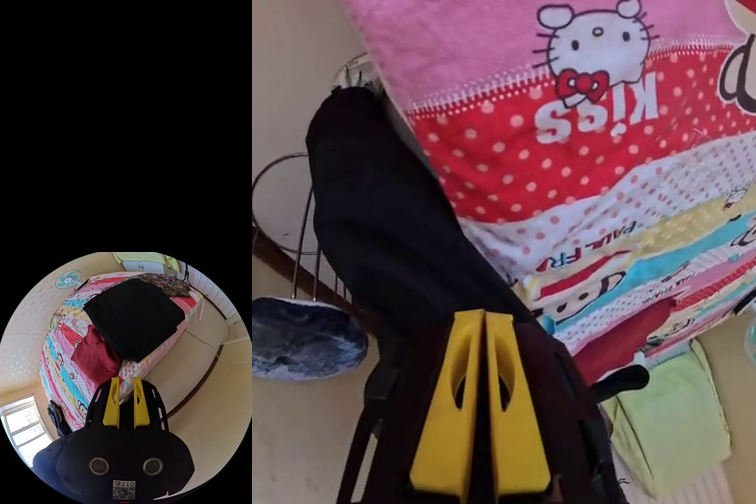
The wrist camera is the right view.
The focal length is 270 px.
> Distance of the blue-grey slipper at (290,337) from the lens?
About 39.5cm
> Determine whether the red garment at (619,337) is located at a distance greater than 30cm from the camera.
Yes
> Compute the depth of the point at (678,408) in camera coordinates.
About 184.0cm
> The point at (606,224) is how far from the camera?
About 27.7cm
